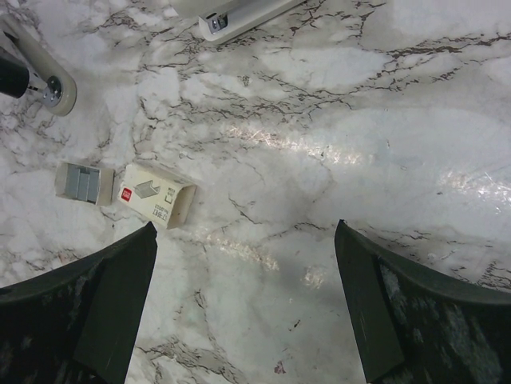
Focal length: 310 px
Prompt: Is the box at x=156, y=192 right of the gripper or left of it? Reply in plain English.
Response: Left, as far as I can tell.

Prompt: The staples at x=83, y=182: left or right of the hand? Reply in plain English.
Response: Left, judging by the image.

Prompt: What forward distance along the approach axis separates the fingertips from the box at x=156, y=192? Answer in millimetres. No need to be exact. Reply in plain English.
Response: Roughly 59 millimeters.

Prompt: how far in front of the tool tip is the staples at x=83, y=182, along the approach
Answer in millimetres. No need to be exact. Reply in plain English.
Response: Roughly 91 millimeters ahead of the tips.

